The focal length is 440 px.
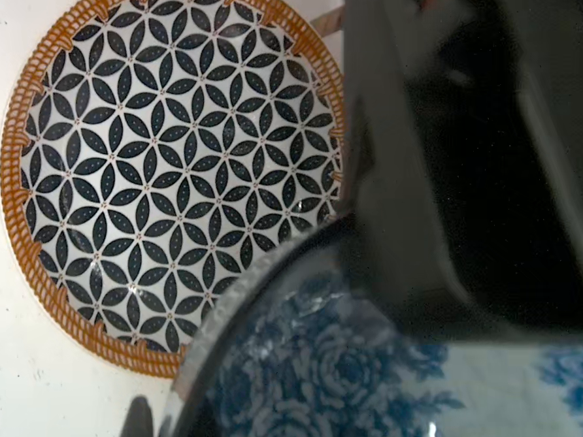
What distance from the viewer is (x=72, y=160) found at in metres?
0.214

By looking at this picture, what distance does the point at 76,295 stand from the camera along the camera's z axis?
0.679 feet

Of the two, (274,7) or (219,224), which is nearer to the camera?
(274,7)

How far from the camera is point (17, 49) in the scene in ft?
0.672

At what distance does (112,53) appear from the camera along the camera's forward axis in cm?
21.6

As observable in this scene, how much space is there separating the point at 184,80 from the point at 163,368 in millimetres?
150

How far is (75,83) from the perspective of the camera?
0.672 feet

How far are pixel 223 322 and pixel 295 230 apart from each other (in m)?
0.204

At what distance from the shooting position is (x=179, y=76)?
0.246m

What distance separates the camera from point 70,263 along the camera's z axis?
8.26 inches

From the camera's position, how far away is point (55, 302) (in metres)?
0.193

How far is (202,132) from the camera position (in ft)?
0.842

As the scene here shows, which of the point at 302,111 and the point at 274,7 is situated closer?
the point at 274,7

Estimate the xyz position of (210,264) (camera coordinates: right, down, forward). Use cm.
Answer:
(-5.0, 2.5, 26.5)

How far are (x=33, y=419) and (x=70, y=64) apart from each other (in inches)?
7.42

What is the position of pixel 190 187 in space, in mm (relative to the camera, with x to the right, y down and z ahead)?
(-60, -17, 255)

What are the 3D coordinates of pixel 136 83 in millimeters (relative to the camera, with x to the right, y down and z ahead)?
(-87, -72, 232)

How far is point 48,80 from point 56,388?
0.166 metres

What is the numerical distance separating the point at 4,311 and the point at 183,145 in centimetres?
13.4

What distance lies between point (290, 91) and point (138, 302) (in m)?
0.148
